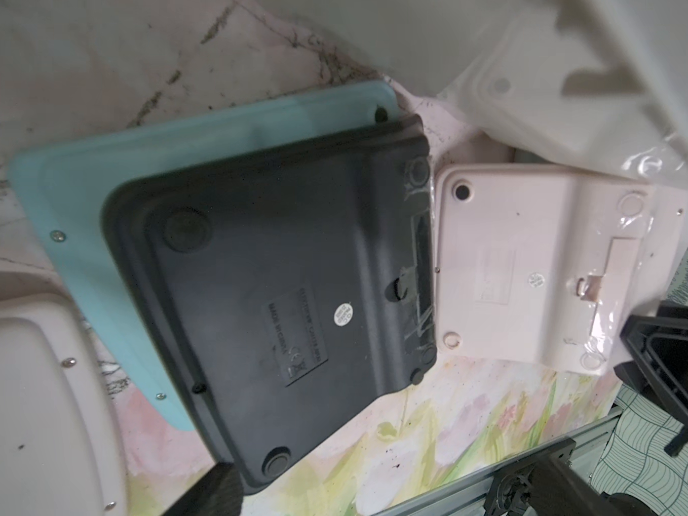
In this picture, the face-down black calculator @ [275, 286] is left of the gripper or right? Confirmed: left.
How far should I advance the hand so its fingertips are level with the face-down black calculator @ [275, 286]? That'd be 0.04m.
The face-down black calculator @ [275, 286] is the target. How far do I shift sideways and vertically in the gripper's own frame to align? It's 0.04m to the left and 0.04m up in the gripper's frame.
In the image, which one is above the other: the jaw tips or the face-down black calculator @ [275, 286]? In the image, the face-down black calculator @ [275, 286] is above the jaw tips.
